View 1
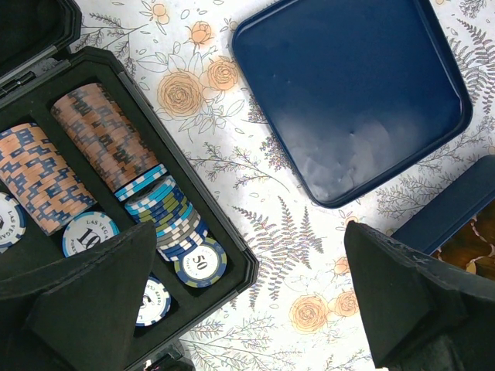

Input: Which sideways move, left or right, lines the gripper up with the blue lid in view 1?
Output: right
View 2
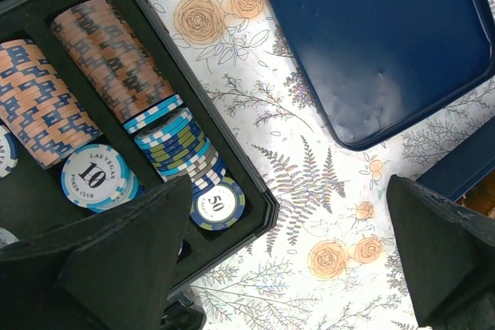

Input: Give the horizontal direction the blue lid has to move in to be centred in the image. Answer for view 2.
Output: left
